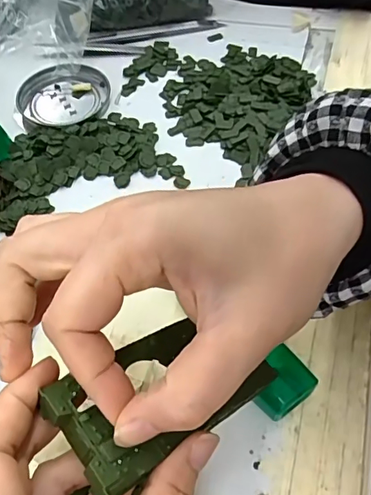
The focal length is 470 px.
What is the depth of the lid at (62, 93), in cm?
40.7
